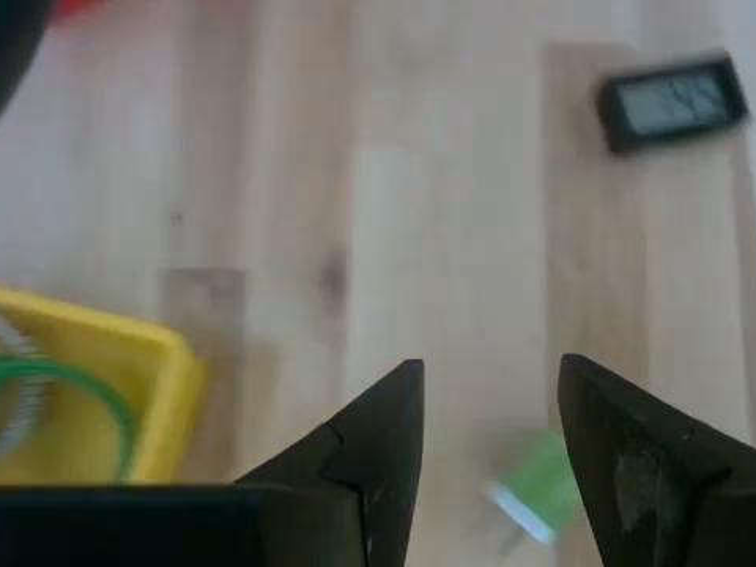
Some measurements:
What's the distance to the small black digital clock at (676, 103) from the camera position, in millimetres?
Roughly 230 mm.
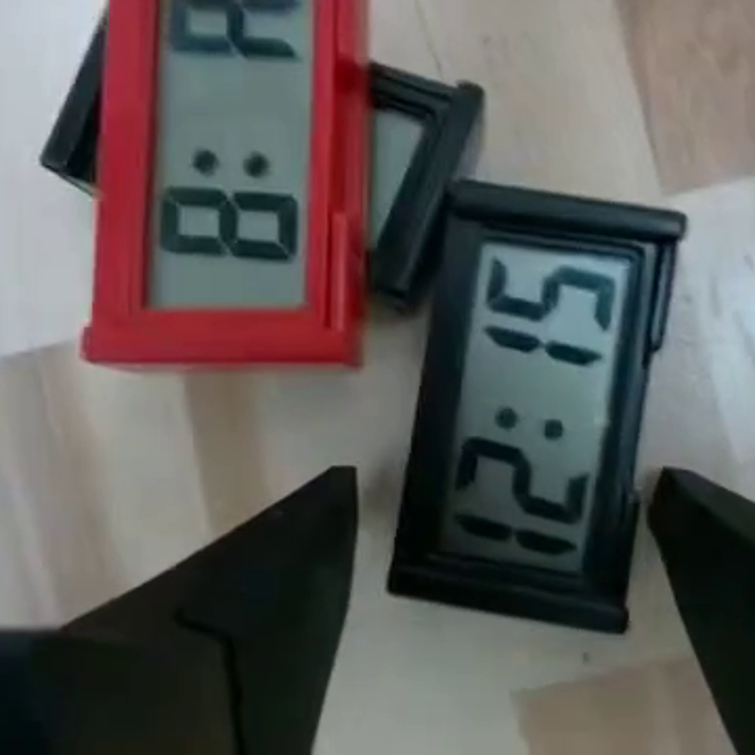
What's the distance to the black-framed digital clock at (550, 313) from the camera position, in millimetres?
Roughly 98 mm.
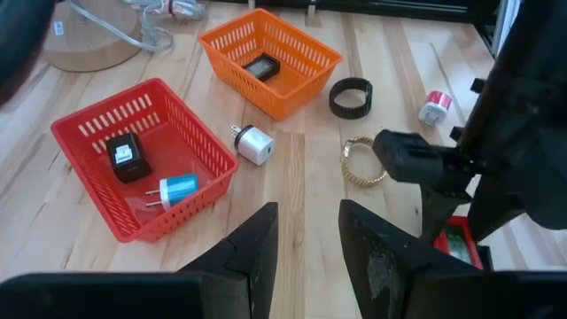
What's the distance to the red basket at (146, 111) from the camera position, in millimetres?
Roughly 322 mm.
